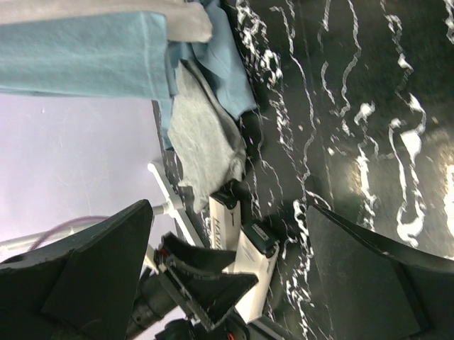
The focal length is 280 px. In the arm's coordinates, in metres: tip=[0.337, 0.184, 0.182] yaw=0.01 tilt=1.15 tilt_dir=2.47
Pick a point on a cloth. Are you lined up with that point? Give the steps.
Cloth: pixel (208, 144)
Where the gripper would land if lowered vertically: (401, 170)
Gap right in the image ~ -0.283 m
Gap up in the image ~ -0.012 m, after correcting for the viewing angle (in raw pixels, the point is above the landing spot)
Image right, in the arm's axes = (cos(yaw), sin(yaw)) = (cos(0.01), sin(0.01)) = (1.000, 0.010)
Image up, in the arm's axes = (-sin(yaw), cos(yaw)) = (-0.010, 1.000)
Move = gap right * image right + gap up * image up = -0.283 * (1.000, 0.010) + (-0.012) * (-0.010, 1.000) = (-0.283, -0.015) m
Target = tip + move = (0.337, 0.184) + (-0.283, -0.015) = (0.054, 0.169) m
Length of the move = sqrt((-0.283)**2 + (-0.015)**2) = 0.283 m
Lined up (within 0.02 m)? 0.283 >= 0.02, so no
